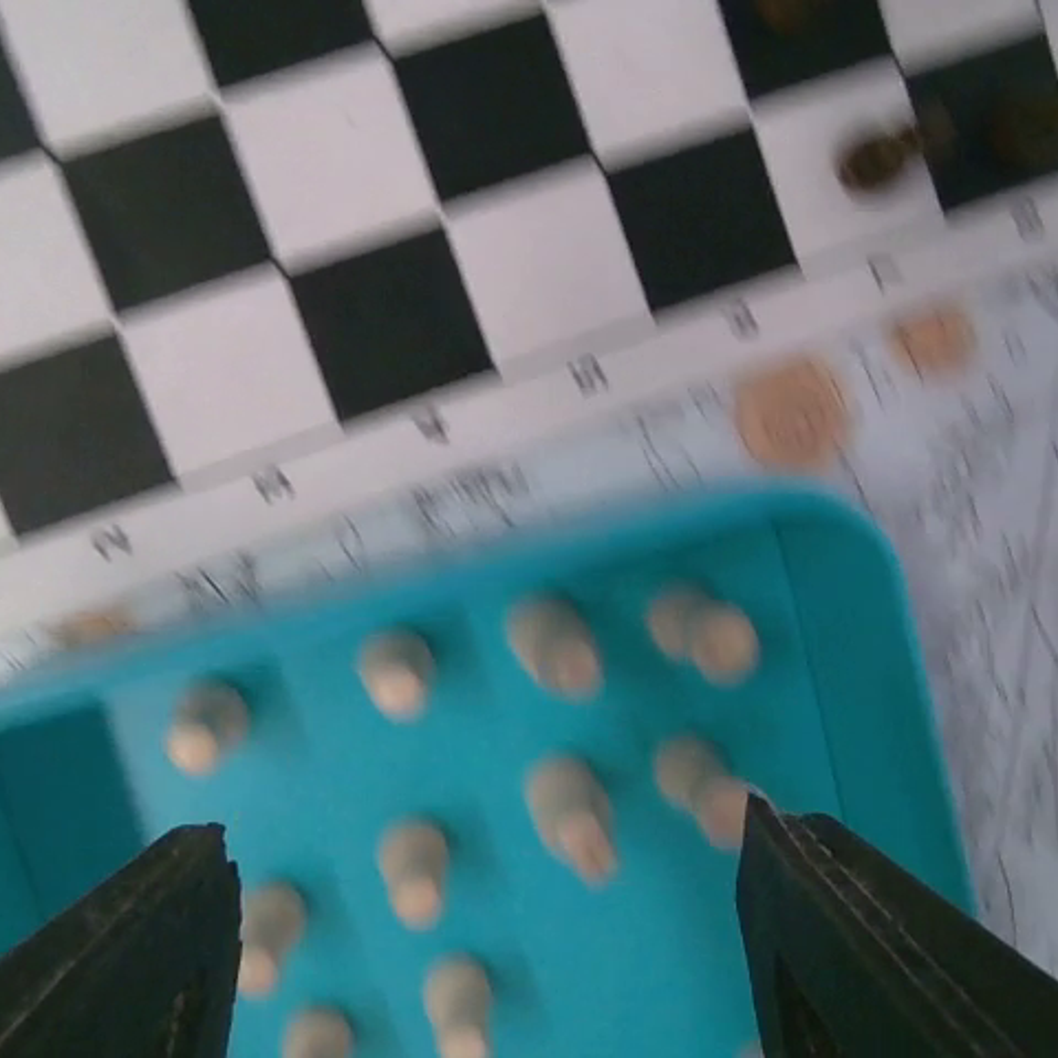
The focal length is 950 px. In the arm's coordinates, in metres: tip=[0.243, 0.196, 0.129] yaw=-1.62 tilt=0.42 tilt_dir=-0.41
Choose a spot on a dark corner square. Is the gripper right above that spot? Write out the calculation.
Dark corner square: pixel (488, 89)
Spot straight below the gripper: (434, 665)
Gap right in the image ≈ 0.014 m
Gap up in the image ≈ 0.126 m
Image right, in the arm's axes = (cos(yaw), sin(yaw)) = (cos(-1.62), sin(-1.62)) = (-0.049, -0.999)
Image up, in the arm's axes = (-sin(yaw), cos(yaw)) = (0.999, -0.049)
Move = gap right × image right + gap up × image up = 0.014 × (-0.049, -0.999) + 0.126 × (0.999, -0.049) = (0.125, -0.020) m
New position = tip + move = (0.243, 0.196) + (0.125, -0.020) = (0.368, 0.176) m
Distance to move = √(0.125² + (-0.020)²) = 0.127 m
Lined up (within 0.02 m)? 0.127 ≥ 0.02, so no
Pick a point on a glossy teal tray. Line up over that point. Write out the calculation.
Glossy teal tray: pixel (27, 792)
Spot straight below the gripper: (434, 665)
Gap right in the image ≈ -0.090 m
Gap up in the image ≈ -0.026 m
Image right, in the arm's axes = (cos(yaw), sin(yaw)) = (cos(-1.62), sin(-1.62)) = (-0.049, -0.999)
Image up, in the arm's axes = (-sin(yaw), cos(yaw)) = (0.999, -0.049)
Move = gap right × image right + gap up × image up = -0.090 × (-0.049, -0.999) + (-0.026) × (0.999, -0.049) = (-0.022, 0.091) m
New position = tip + move = (0.243, 0.196) + (-0.022, 0.091) = (0.221, 0.287) m
Distance to move = √((-0.022)² + 0.091²) = 0.094 m
Lined up to begin with (within 0.02 m)? 0.094 ≥ 0.02, so no
